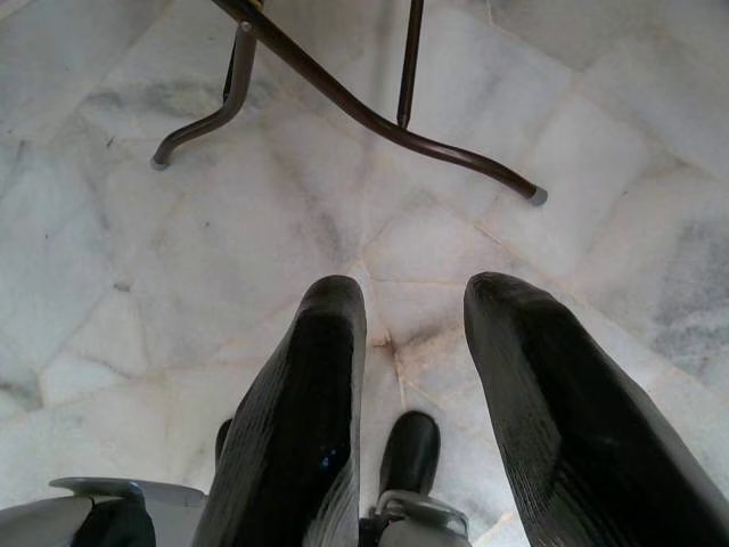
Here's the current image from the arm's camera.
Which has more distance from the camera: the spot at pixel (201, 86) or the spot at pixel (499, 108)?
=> spot at pixel (201, 86)
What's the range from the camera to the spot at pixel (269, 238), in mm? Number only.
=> 737
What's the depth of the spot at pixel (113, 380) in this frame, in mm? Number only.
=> 733
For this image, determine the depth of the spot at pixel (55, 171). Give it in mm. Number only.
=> 864
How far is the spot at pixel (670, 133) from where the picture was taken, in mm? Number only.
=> 676
